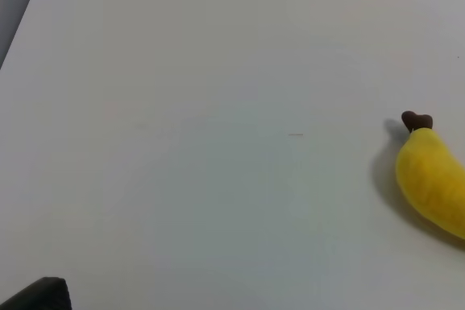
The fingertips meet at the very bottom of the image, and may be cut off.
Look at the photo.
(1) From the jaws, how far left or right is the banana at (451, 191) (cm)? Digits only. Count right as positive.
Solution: 14.5
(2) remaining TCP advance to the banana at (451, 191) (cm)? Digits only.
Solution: 24.4
